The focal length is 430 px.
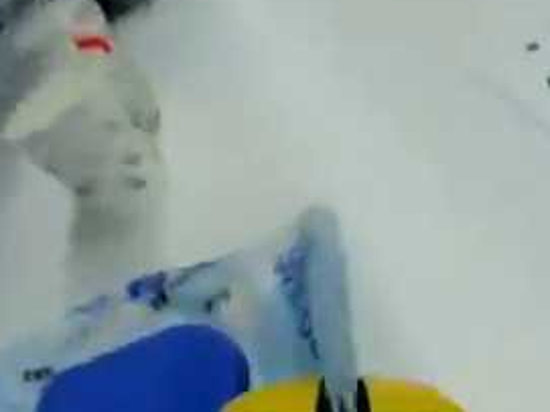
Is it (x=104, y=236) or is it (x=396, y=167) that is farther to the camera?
(x=104, y=236)

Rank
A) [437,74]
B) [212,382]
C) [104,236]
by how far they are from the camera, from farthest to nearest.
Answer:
[104,236]
[437,74]
[212,382]

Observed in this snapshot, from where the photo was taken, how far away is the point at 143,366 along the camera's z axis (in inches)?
6.14

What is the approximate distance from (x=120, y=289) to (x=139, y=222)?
0.146 feet

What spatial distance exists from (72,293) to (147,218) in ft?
0.205

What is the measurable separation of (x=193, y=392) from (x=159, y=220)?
109mm

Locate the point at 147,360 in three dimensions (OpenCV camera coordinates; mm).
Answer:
(-51, 60, 157)

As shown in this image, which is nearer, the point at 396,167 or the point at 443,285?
the point at 443,285

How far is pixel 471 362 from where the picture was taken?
0.392 ft

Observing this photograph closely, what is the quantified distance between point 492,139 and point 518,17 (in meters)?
0.110

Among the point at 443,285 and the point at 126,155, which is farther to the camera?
the point at 126,155

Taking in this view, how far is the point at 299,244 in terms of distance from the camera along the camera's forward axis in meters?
0.175

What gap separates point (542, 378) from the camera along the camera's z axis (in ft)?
0.344

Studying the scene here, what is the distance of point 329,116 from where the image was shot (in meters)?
0.221

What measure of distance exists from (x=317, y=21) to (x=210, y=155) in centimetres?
13.8

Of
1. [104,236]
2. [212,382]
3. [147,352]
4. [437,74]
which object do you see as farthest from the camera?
[104,236]

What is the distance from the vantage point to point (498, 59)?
0.646 feet

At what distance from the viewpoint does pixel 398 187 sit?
174 millimetres

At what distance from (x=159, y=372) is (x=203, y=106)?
0.185m

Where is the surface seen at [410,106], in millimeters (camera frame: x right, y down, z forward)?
(67, -49, 201)

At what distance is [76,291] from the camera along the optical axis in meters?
0.221

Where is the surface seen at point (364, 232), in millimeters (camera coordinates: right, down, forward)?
(35, 11, 168)

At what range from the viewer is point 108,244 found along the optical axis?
0.766 feet
